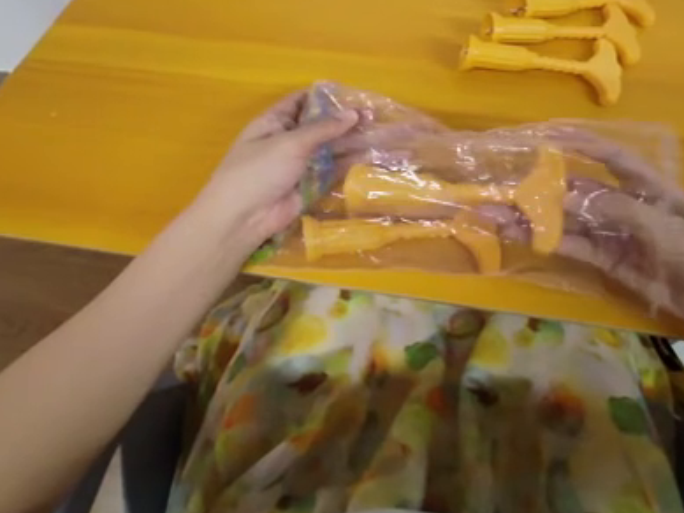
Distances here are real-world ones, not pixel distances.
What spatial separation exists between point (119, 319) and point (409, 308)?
315 mm

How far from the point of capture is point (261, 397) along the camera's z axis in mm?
522

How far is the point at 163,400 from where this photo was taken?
1.796ft

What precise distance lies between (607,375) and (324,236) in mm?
342

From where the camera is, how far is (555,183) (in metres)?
0.280

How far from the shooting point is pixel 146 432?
0.534 m

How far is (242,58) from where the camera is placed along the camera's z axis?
0.393 meters

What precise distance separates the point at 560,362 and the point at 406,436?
16.2 centimetres

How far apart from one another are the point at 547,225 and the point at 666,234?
5.3 centimetres

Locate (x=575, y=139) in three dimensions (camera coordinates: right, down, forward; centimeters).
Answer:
(13.0, -8.4, 29.4)

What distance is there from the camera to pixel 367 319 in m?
0.537

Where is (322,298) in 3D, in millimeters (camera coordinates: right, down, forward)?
(-17, 47, 549)

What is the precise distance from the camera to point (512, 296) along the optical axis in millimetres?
326

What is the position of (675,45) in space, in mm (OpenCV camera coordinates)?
(260, -209, 382)

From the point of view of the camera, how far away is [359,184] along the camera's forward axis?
1.017 feet

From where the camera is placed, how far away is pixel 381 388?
533mm
